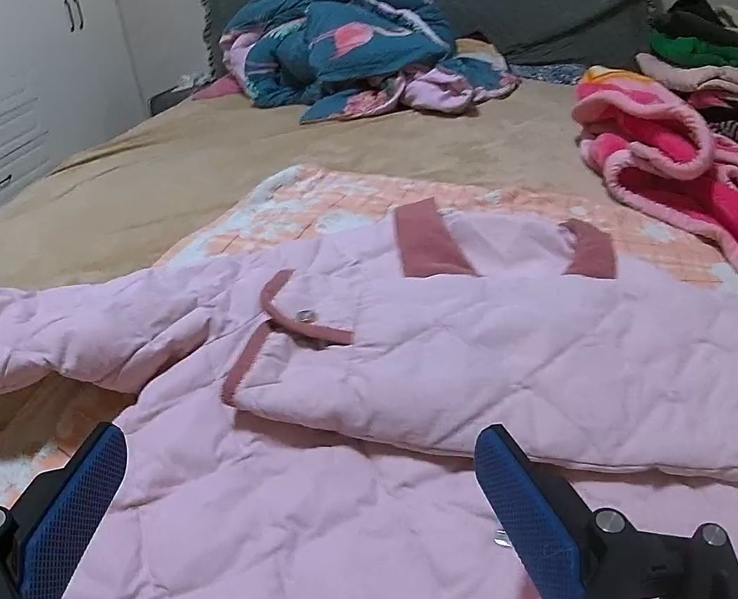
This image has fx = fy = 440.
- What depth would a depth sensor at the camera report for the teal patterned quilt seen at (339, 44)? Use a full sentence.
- The teal patterned quilt seen at (339, 44) has a depth from the camera of 100.3 cm.
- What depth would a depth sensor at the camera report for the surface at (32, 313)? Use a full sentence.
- The surface at (32, 313) has a depth from the camera of 28.1 cm.
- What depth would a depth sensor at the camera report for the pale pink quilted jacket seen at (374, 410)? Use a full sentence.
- The pale pink quilted jacket seen at (374, 410) has a depth from the camera of 24.3 cm.
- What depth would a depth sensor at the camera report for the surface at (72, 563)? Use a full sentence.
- The surface at (72, 563) has a depth from the camera of 6.2 cm.
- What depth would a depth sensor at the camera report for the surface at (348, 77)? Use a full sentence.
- The surface at (348, 77) has a depth from the camera of 101.9 cm.
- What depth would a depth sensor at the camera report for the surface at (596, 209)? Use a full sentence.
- The surface at (596, 209) has a depth from the camera of 56.4 cm.
